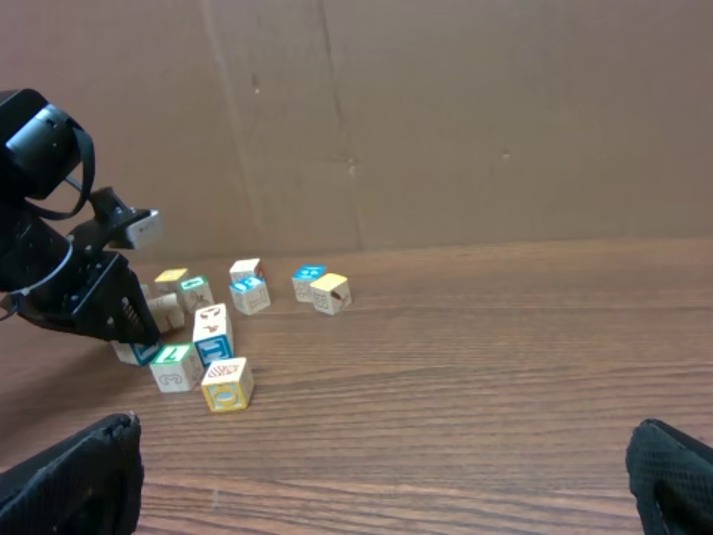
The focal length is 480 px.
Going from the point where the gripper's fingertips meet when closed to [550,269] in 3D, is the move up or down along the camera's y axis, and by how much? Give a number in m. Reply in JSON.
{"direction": "up", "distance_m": 0.032}

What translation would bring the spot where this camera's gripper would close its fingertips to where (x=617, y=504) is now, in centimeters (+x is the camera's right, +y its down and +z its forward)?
(14.1, 10.1, 16.8)

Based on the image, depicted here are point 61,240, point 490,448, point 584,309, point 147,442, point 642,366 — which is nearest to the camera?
point 490,448

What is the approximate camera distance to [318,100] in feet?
1.92

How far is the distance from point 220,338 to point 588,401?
1.041 ft

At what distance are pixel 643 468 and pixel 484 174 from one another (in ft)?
1.70

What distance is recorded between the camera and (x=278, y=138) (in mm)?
618

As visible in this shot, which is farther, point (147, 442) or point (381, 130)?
point (381, 130)

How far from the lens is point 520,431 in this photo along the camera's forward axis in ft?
1.06

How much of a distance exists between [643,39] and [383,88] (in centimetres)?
28.1

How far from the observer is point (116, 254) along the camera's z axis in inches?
17.00

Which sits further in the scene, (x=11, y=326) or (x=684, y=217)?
(x=11, y=326)

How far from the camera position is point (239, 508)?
1.024 feet

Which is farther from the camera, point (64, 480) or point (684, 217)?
point (684, 217)

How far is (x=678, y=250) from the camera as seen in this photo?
0.51 metres

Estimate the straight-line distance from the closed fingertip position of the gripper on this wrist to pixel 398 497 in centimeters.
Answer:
23.0

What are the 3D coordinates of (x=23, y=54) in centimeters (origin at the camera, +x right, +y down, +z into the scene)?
(-43.3, -27.9, 66.3)

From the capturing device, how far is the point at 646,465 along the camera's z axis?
87mm

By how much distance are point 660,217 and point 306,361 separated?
0.44 metres

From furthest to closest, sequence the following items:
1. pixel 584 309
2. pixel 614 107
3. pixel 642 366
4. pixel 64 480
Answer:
pixel 614 107, pixel 584 309, pixel 642 366, pixel 64 480

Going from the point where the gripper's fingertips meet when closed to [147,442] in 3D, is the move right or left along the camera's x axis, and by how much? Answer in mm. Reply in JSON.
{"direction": "left", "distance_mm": 168}

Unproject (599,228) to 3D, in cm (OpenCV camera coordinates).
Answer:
(29.9, -4.8, 56.7)

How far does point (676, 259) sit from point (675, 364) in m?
0.20

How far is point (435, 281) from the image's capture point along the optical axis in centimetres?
54.2

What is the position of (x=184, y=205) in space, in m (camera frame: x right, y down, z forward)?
(-0.239, -0.087, 0.700)

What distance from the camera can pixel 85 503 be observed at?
7.7 centimetres

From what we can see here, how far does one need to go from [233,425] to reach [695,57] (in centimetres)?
56.8
